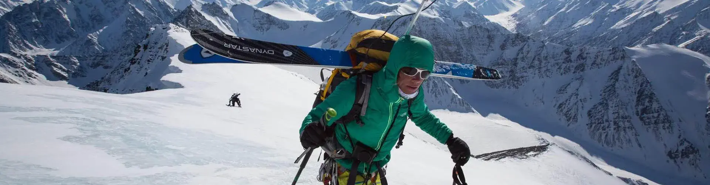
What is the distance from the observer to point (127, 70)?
65688mm

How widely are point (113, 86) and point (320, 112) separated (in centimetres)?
6633

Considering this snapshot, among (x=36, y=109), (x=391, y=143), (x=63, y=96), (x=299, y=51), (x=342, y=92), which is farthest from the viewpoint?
(x=63, y=96)

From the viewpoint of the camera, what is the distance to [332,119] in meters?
3.02

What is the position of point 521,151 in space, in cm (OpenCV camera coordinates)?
(1990, 699, 4041)

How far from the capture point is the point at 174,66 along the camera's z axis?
127ft

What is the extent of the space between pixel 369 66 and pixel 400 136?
3.27 ft

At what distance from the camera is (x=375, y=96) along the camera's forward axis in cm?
347

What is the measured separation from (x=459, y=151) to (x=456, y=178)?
0.33 meters

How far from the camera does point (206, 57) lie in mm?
4359

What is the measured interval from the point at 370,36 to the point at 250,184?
8.29ft

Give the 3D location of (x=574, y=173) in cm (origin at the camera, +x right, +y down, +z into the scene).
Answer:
(2048, 759, 3169)

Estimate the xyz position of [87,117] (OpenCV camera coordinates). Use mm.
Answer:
(-5397, 512, 6848)

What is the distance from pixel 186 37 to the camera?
66625mm

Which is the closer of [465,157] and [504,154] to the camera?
[465,157]

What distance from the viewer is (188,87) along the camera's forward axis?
22547 mm

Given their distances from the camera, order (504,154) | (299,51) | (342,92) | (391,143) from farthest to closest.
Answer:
(504,154) > (299,51) > (391,143) > (342,92)

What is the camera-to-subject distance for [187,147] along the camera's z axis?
601cm

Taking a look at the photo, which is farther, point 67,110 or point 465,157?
point 67,110

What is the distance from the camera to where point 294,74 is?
57562mm

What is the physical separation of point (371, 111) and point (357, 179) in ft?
2.67

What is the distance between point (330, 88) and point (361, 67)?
0.49 m

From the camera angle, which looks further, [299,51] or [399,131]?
[299,51]
